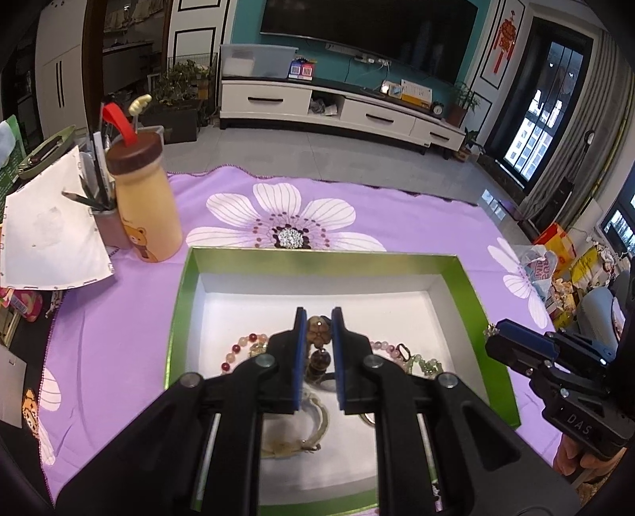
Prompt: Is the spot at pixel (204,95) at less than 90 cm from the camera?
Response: no

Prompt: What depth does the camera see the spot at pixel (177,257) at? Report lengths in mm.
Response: 257 mm

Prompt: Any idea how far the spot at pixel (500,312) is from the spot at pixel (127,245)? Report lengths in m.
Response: 0.545 m

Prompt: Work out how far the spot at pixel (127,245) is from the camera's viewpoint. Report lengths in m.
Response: 0.240 m

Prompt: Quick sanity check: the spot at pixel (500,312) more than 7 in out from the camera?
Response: yes

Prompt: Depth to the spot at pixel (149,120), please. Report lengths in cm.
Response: 111.0 cm

